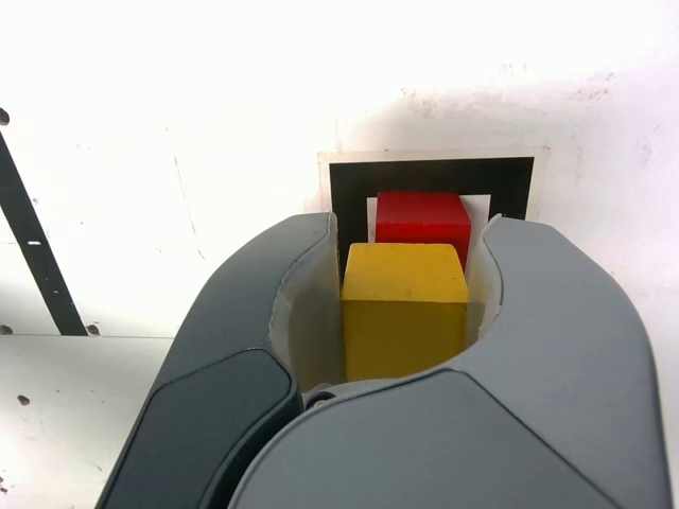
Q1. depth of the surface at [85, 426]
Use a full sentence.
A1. The depth of the surface at [85, 426] is 31.6 cm.

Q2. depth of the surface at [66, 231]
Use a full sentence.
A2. The depth of the surface at [66, 231] is 23.7 cm.

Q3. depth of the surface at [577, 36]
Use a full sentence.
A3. The depth of the surface at [577, 36] is 17.0 cm.

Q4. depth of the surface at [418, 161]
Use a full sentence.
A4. The depth of the surface at [418, 161] is 20.0 cm.

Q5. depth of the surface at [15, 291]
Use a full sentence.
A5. The depth of the surface at [15, 291] is 26.2 cm.

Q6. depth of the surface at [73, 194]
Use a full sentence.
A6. The depth of the surface at [73, 194] is 22.6 cm.

